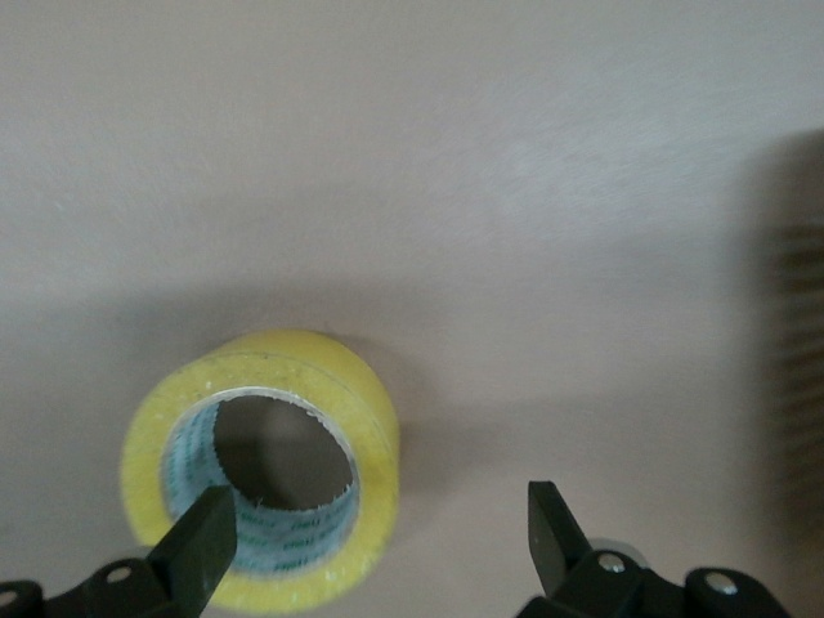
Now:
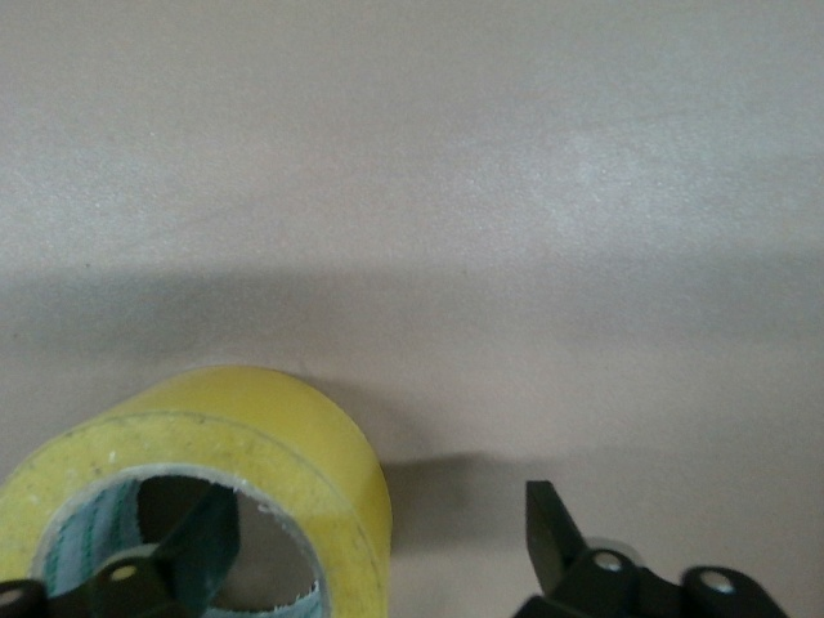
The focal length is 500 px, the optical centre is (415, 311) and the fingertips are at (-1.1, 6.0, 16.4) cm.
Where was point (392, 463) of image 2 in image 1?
[396, 391]
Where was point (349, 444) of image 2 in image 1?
[363, 373]
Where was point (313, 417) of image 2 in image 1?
[338, 356]
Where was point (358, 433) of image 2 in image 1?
[370, 370]
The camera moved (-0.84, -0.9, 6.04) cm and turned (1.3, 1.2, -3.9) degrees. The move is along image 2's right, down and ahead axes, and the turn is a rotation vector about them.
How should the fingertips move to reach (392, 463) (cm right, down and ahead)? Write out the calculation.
Match in image 1: (396, 391)
Lens distortion: small
With the camera's turn undone = (396, 391) rotated by (-1.3, -1.2, 3.9) degrees = (380, 401)
Parallax in y = 401 - 463 = -62 px
Pixels from centre = 401 - 311 = 90 px
Depth = (focal length * move down - pixels from centre * move ahead) / parallax = (500 * (-0.9) - 90 * 6.04) / (-62) = (-450 - 543.6) / (-62) = -993.6 / (-62) = 16.0 cm
Right of the camera = (x - centre x) * depth / focal length = (392 - 415) * 16.0 / 500 = -0.7 cm
Down from the camera = (y - centre y) * depth / focal length = (463 - 311) * 16.0 / 500 = 4.9 cm
From the fingertips = (right, down, depth) - fingertips = (-0.7, 4.9, 16.0) - (-1.1, 6.0, 16.4) = (0.4, -1.1, -0.4) cm
Is that point where the fingertips would close? maybe
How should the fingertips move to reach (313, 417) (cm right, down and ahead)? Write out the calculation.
Match in image 1: (338, 356)
Lens distortion: small
With the camera's turn undone = (338, 356) rotated by (-1.3, -1.2, 3.9) degrees = (324, 362)
Parallax in y = 362 - 417 = -55 px
Pixels from centre = 362 - 311 = 51 px
Depth = (focal length * move down - pixels from centre * move ahead) / parallax = (500 * (-0.9) - 51 * 6.04) / (-55) = (-450 - 308.04) / (-55) = -758.04 / (-55) = 13.8 cm
Right of the camera = (x - centre x) * depth / focal length = (313 - 415) * 13.8 / 500 = -2.8 cm
Down from the camera = (y - centre y) * depth / focal length = (417 - 311) * 13.8 / 500 = 2.9 cm
From the fingertips = (right, down, depth) - fingertips = (-2.8, 2.9, 13.8) - (-1.1, 6.0, 16.4) = (-1.7, -3.1, -2.6) cm
Is that point where the fingertips would close? no
